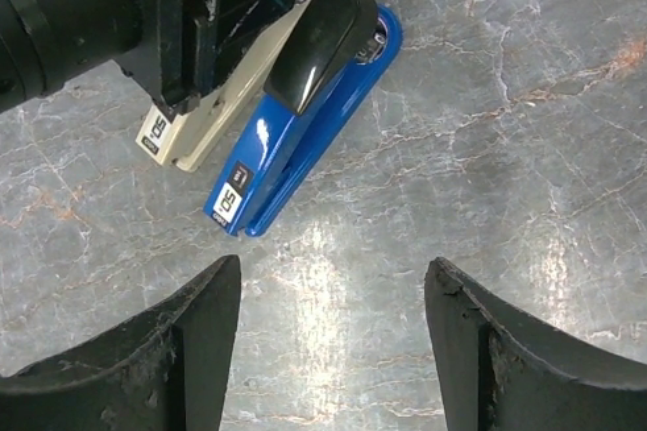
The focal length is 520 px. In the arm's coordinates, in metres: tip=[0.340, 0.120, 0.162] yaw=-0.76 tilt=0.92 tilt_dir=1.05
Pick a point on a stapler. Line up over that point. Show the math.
Stapler: pixel (344, 41)
Going straight down, the gripper lands at: (411, 237)
Gap right in the picture ≈ -0.020 m
Gap up in the picture ≈ 0.093 m
Picture right, in the arm's axes = (cos(yaw), sin(yaw)) = (cos(-0.76), sin(-0.76)) = (0.725, -0.689)
Picture up, in the arm's axes = (-sin(yaw), cos(yaw)) = (0.689, 0.725)
Move = gap right · picture right + gap up · picture up = -0.020 · (0.725, -0.689) + 0.093 · (0.689, 0.725) = (0.050, 0.081) m
Target = tip + move = (0.340, 0.120) + (0.050, 0.081) = (0.390, 0.201) m
Distance to move = √(0.050² + 0.081²) = 0.095 m
Lined up before the move (within 0.02 m)? 0.095 ≥ 0.02, so no
